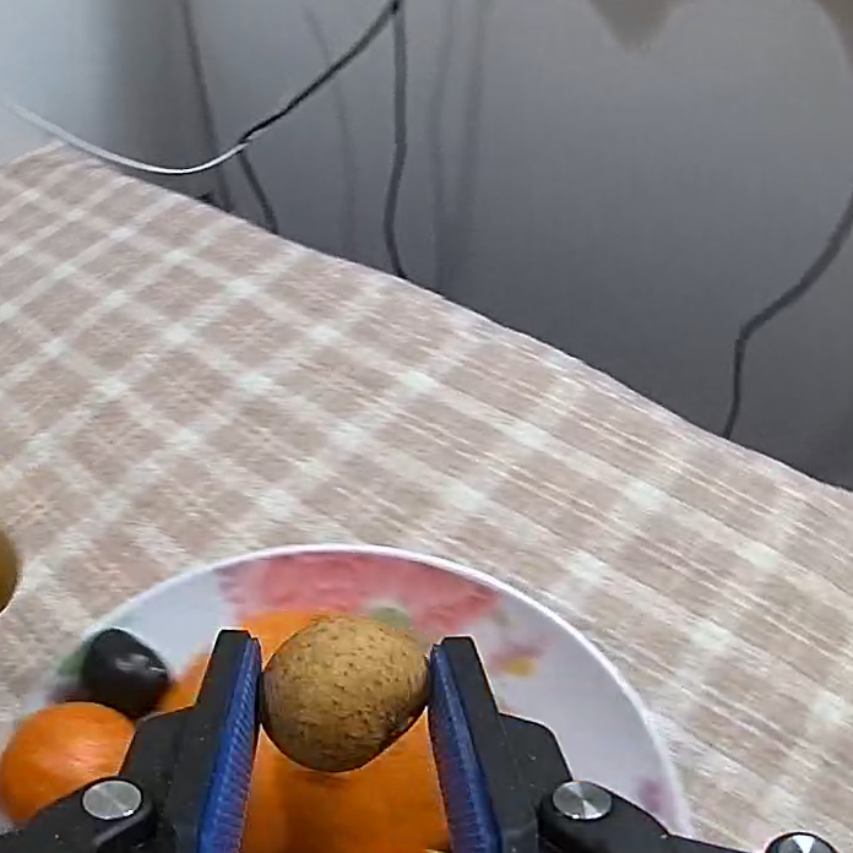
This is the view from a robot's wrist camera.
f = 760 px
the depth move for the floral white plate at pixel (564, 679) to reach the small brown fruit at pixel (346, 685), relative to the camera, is closer
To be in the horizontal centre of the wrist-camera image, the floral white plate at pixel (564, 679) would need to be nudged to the left.
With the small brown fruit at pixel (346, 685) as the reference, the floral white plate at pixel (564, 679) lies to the right in the picture.
